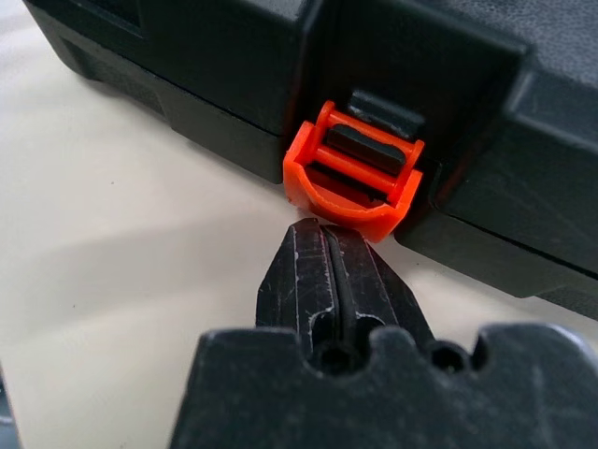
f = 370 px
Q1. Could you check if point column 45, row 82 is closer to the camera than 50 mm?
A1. No.

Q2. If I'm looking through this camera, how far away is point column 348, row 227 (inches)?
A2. Around 3 in.

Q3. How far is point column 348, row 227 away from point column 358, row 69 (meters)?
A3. Around 0.03 m.

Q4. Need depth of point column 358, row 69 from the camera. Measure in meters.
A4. Around 0.08 m.

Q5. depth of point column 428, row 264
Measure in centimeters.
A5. Around 11 cm.

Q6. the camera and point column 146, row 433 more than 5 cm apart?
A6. Yes.

